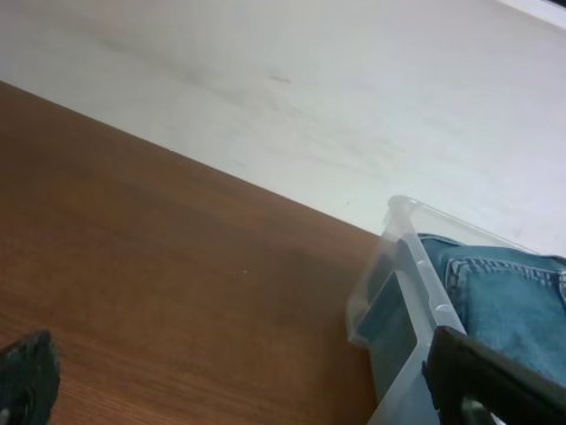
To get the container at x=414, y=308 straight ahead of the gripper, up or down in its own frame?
down

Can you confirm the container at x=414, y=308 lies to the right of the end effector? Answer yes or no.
yes

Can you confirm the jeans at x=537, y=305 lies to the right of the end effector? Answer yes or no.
yes

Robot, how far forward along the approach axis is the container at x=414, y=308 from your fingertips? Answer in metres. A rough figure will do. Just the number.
0.16

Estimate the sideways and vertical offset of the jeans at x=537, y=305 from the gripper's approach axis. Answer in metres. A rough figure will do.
right by 0.24, down by 0.13

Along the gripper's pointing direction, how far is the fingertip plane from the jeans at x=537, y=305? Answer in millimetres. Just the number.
176

